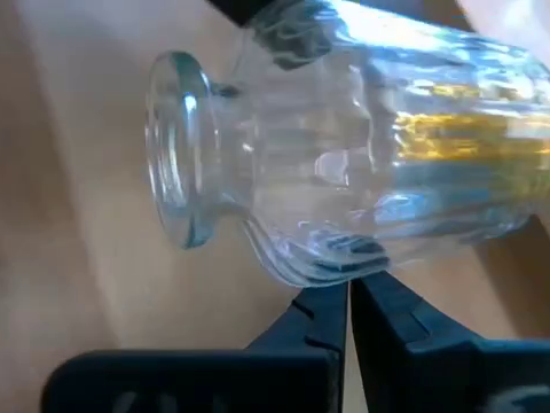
If I'm looking through this camera, how far away is point column 32, row 166, in centimeters? Leave out the unit.
=> 10.0
Compute the depth of point column 221, row 73 in camera coordinates. Answer in centimeters. Leave out the unit.
=> 13.2
Distance between point column 317, row 218 and point column 32, row 166 please
Answer in centimeters. Leave out the unit.
=> 7.6
what depth is point column 28, row 373 at
Answer in centimeters. Leave out the unit.
=> 8.3
Tell me how far into the scene point column 499, row 152 sits, measured from the camera. Answer in centimeters. Leave out the unit.
=> 7.8
